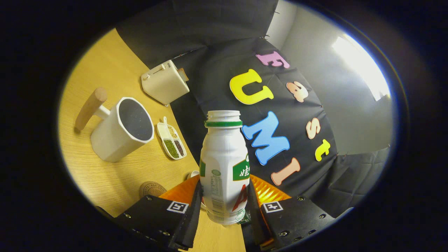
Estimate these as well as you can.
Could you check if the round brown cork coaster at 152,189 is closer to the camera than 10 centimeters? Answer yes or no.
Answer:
No.
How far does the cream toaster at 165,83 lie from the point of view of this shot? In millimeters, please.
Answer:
Approximately 363 millimeters.
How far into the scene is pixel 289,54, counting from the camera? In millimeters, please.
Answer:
Approximately 761 millimeters.
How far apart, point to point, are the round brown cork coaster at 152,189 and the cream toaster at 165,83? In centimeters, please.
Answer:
Approximately 40.6 centimeters.
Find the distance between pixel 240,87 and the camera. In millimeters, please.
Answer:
Approximately 726 millimeters.
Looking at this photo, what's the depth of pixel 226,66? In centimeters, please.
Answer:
Approximately 72.1 centimeters.
